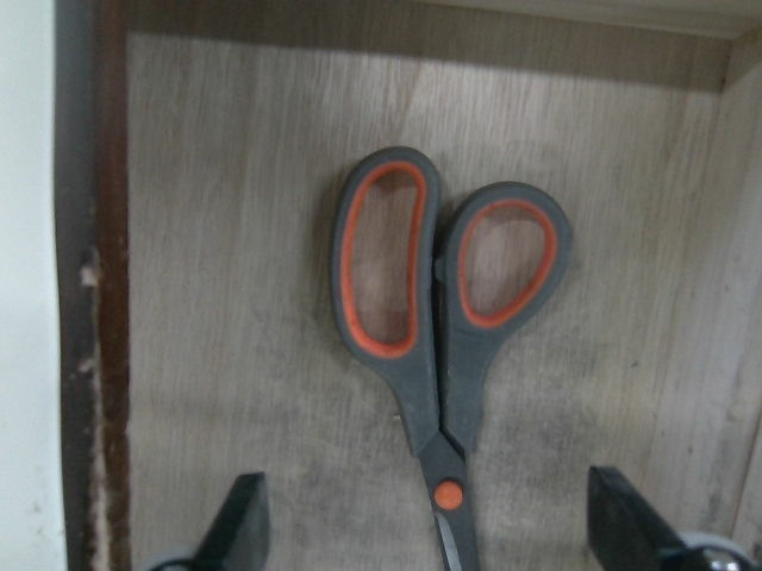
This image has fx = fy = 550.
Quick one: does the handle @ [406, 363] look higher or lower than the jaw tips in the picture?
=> higher
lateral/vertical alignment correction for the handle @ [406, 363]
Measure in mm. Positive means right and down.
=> [-4, -29]
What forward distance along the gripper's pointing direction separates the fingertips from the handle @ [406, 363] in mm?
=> 28
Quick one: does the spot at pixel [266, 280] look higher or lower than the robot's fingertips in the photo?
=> higher
